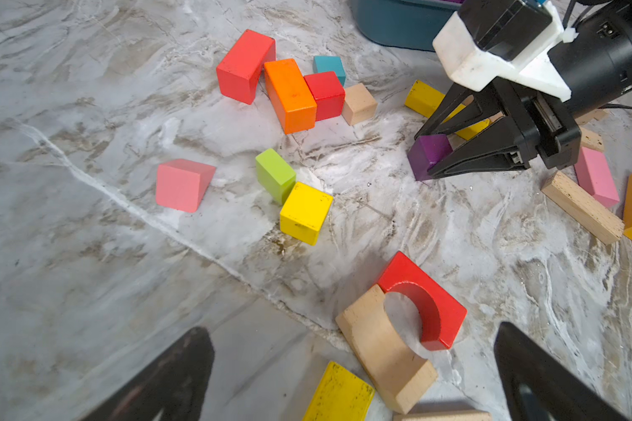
1. Fingertips to the storage bin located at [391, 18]: how far? Use m. Tell me briefly.
I estimate 0.318m.
2. Looking at the image, how far left or right of the fingertips is the tan arch located at [380, 344]? Use m. Tell me briefly.
Just about 0.017m to the right.
3. Give me the fingertip distance to the red arch located at [431, 309]. Use m. Tell me briefly.
0.113m away.
4. How far do you have to raise or lower the gripper, in its own frame, to point straight at the tan arch located at [380, 344]? Use m. Tell me briefly.
Moving 0.083m down aligns it.
5. find the forward offset of the tan arch located at [380, 344] from the fingertips along the tool axis
Use m. Tell me briefly.
Still 0.055m.
